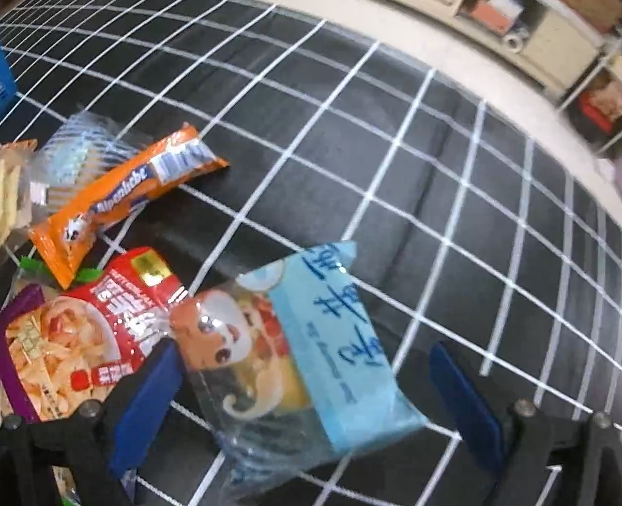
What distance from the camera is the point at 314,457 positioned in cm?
9.6

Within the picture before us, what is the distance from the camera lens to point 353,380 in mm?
104

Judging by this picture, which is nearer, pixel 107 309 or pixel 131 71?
pixel 107 309

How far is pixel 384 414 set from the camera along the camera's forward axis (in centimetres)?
10.1

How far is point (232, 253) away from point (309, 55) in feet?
0.535

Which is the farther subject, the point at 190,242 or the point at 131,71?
the point at 131,71

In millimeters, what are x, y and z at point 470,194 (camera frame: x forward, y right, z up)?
(182, 101, 37)

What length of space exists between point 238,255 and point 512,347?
0.162 m

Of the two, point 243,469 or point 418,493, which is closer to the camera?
point 243,469

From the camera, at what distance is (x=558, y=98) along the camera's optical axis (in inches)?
37.82

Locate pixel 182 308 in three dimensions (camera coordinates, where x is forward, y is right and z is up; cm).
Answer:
(10.6, -4.6, -2.0)

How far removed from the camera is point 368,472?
0.403ft

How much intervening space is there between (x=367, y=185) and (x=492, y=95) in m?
1.098

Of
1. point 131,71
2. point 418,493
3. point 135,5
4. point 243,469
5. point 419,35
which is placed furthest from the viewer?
point 419,35

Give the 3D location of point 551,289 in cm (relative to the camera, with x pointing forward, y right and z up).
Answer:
(16.8, 16.3, -2.5)

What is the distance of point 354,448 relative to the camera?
99 mm

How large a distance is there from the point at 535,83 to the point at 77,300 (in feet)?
5.359

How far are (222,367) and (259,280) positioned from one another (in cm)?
3.4

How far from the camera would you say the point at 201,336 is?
0.337 feet

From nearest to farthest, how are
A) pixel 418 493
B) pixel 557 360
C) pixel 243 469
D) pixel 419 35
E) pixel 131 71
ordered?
pixel 243 469 → pixel 418 493 → pixel 557 360 → pixel 131 71 → pixel 419 35

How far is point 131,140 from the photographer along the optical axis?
0.536 feet

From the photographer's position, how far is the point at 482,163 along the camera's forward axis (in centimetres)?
19.3

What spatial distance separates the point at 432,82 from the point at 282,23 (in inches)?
5.33
